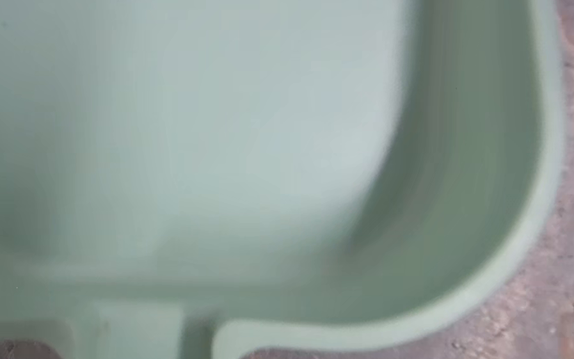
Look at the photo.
- Estimate the camera's range to point 79,176. I need it in inches. Digits only.
= 4.0
- distance from camera to point 369,207 (inches)? Digits only.
= 4.3
- Distance from camera to point 549,63: does it exceed 5 inches? Answer yes or no.
= no
- Has point 27,104 got more than 1.9 inches of space between it and the camera? Answer yes or no.
= yes
- Could you work out the distance between point 313,92 and point 549,63 (inches)? Digits only.
= 1.6
